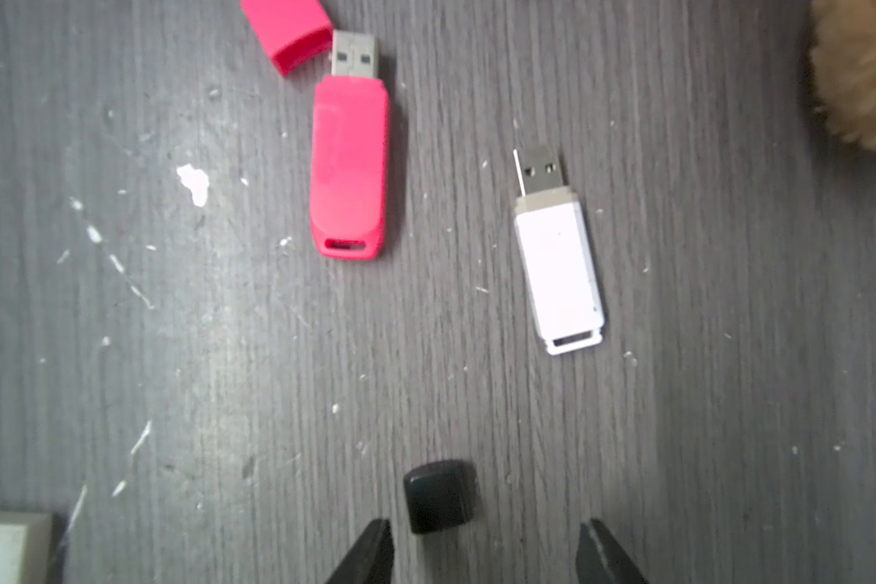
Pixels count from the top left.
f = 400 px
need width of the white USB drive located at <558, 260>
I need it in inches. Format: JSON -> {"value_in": 0.8}
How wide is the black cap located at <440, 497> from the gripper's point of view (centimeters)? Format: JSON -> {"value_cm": 2.0}
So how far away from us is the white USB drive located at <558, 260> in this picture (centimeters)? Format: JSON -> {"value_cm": 10.9}
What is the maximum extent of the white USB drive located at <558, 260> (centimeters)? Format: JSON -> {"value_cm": 5.5}
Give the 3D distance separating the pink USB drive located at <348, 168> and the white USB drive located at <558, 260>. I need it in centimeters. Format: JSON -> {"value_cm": 6.0}
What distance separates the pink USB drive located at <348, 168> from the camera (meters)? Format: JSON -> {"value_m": 0.103}
